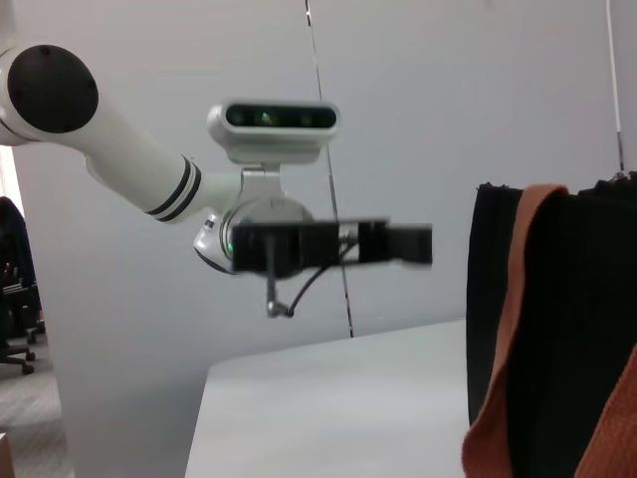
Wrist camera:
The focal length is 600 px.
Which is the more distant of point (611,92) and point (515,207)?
point (611,92)
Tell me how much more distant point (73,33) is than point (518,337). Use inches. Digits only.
15.8
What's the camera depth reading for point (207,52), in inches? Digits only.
29.6
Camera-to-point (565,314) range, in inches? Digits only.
11.9
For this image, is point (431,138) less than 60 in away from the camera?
yes
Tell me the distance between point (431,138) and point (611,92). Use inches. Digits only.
10.2
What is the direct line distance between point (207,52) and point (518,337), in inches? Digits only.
22.4
